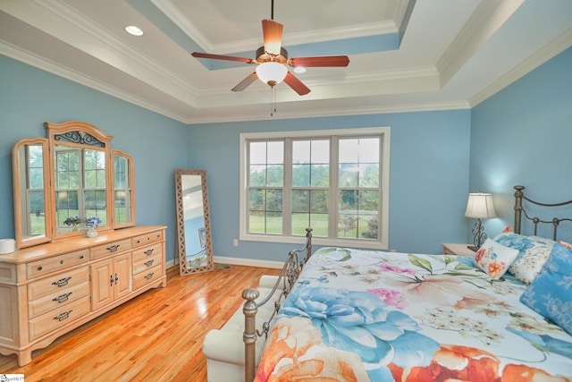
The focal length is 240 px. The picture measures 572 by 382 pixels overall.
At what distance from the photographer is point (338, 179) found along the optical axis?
401cm

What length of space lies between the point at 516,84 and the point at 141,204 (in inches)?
188

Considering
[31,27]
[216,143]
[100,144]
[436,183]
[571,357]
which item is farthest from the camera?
[216,143]

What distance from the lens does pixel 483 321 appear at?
1243 millimetres

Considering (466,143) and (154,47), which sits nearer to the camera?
(154,47)

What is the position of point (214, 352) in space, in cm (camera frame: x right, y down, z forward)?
(-44, 98, 147)

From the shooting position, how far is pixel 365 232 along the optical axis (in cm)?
393

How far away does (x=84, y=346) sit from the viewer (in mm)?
2139

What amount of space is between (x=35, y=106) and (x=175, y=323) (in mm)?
2563

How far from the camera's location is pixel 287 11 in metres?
2.39

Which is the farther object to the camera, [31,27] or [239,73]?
[239,73]

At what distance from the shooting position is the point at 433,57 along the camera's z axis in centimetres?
277

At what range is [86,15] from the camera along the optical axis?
2146 millimetres

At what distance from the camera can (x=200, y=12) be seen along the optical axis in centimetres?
238

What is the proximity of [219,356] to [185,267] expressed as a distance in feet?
8.73

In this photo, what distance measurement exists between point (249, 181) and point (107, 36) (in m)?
2.66

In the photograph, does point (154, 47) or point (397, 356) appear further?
point (154, 47)

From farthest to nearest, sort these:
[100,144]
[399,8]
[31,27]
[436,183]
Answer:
[436,183] > [100,144] > [399,8] > [31,27]

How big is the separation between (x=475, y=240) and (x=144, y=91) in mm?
4730

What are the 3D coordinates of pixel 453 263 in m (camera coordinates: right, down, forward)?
(1.50, 0.65, 2.18)

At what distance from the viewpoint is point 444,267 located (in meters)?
2.07

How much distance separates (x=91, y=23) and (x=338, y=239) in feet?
12.9

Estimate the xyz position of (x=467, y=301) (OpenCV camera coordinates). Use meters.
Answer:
(1.08, 0.66, 1.45)
